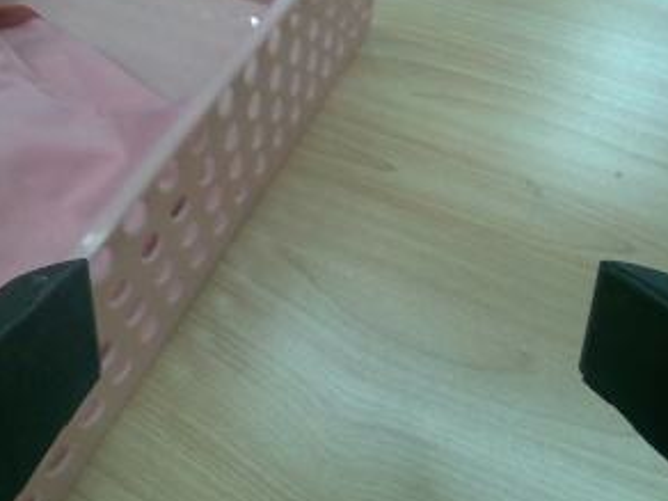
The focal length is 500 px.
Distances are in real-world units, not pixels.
I'd like to know the distance between the point at 653,426 and the point at 289,163. A rough figure will do. Reply in plain English.
=> Taking depth into account, the point at 653,426 and the point at 289,163 are 0.17 m apart.
Does the gap between the lens and the point at 394,314 exceed 0.3 m? (yes/no)
=> no
Which one is more distant from the lens: the point at 312,99 or the point at 653,426? Reply in plain English.
=> Of the point at 312,99 and the point at 653,426, the one with the larger depth is the point at 312,99.
Compare the depth of the point at 97,147 and the point at 289,163. Which is farther? Reply in plain English.
=> Of the point at 97,147 and the point at 289,163, the one with the larger depth is the point at 289,163.
What's the depth of the point at 355,165 in this frame? A rough figure will do. Reply in plain English.
=> Looking through the camera, the point at 355,165 is about 0.22 m away.
Depth of the point at 303,72 from the viewer? A rough figure will do. Reply in plain English.
=> The point at 303,72 has a depth from the camera of 0.19 m.
I'm wondering how far the point at 303,72 is from the point at 394,314. A rough figure will do. Reply in plain English.
=> The actual distance between the point at 394,314 and the point at 303,72 is close to 0.10 m.
